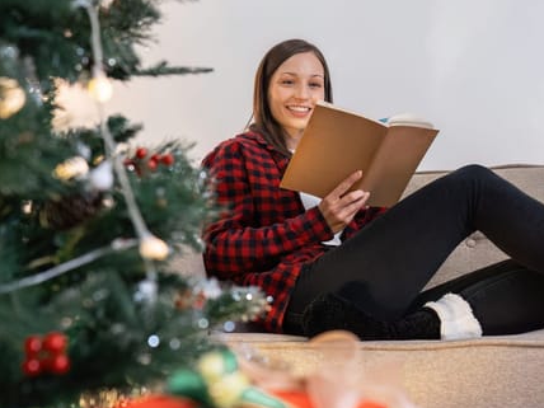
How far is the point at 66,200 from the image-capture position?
0.71 metres

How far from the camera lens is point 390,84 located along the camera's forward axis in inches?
92.8

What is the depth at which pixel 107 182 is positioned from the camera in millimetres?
674

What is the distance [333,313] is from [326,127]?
322 mm

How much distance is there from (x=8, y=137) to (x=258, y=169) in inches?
42.4

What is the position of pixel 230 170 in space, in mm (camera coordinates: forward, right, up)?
(1645, -86, 69)

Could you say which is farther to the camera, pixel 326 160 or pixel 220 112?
pixel 220 112

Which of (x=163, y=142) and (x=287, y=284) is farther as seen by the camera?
(x=287, y=284)

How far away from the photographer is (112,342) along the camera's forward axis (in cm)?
63

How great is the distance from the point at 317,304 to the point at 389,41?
4.14 feet

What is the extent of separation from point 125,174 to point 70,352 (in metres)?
0.18

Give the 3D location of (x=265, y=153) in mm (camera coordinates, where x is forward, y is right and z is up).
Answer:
(1711, -16, 110)

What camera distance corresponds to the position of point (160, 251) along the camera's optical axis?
2.08ft

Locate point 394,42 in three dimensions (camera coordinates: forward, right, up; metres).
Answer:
(2.36, 0.36, 0.48)

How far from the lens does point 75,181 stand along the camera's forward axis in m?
0.71

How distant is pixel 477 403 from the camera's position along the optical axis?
1195 mm

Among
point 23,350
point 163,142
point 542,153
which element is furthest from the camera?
point 542,153

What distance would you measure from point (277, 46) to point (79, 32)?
119 centimetres

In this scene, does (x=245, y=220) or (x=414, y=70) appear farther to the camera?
(x=414, y=70)

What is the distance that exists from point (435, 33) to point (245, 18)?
561 mm

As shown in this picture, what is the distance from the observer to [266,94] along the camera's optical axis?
1908 millimetres

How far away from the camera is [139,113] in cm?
232

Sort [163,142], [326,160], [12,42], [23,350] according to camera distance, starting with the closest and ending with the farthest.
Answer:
1. [23,350]
2. [12,42]
3. [163,142]
4. [326,160]
